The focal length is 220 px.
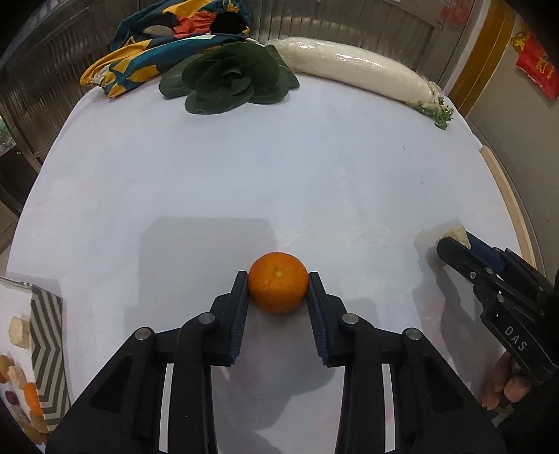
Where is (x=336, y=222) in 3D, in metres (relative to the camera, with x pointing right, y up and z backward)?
(0.045, 0.004, -0.157)

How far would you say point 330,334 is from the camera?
0.072 m

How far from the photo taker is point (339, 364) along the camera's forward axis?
6.6cm

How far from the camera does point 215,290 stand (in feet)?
0.412

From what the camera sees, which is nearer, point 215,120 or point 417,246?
point 417,246

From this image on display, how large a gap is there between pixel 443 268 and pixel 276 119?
0.219 meters

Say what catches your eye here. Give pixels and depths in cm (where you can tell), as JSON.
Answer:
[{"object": "striped box", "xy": [47, 335]}, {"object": "wooden strip", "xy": [507, 199]}, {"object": "dark green leafy vegetable", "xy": [227, 79], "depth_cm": 20.7}, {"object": "orange tangerine", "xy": [278, 287], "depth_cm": 10.3}, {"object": "long white wrapped radish", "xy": [353, 72], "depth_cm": 24.5}]

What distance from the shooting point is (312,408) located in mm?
96

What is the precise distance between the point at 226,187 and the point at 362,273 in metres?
0.119

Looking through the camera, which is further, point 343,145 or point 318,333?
point 343,145

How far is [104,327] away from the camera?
0.101 m

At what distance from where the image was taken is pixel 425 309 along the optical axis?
0.131 metres

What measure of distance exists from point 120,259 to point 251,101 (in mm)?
209

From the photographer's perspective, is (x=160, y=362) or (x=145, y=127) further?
(x=145, y=127)

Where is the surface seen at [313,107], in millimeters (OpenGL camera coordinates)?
(43, 145, -226)

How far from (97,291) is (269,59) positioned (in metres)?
0.268

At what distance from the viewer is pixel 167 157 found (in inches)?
6.66

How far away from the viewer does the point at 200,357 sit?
58 millimetres
